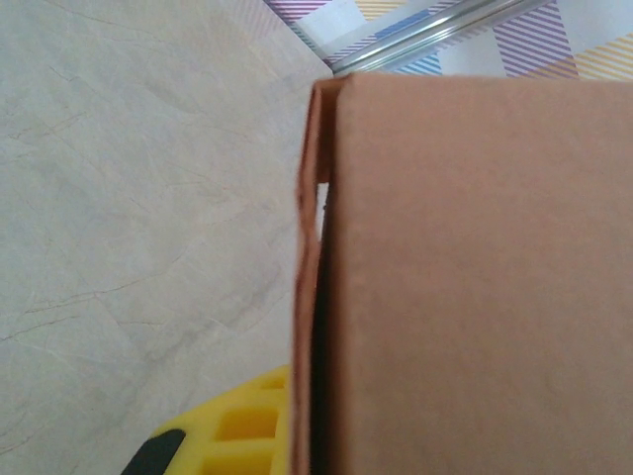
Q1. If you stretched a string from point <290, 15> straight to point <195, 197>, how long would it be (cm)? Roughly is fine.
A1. 39 centimeters

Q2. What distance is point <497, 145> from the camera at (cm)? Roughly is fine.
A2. 6 centimeters

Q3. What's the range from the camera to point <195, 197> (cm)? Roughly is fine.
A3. 25 centimeters

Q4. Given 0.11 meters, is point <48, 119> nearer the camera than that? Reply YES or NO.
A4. NO

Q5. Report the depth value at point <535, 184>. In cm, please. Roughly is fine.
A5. 6 centimeters

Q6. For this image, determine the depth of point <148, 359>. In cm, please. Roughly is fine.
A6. 19 centimeters

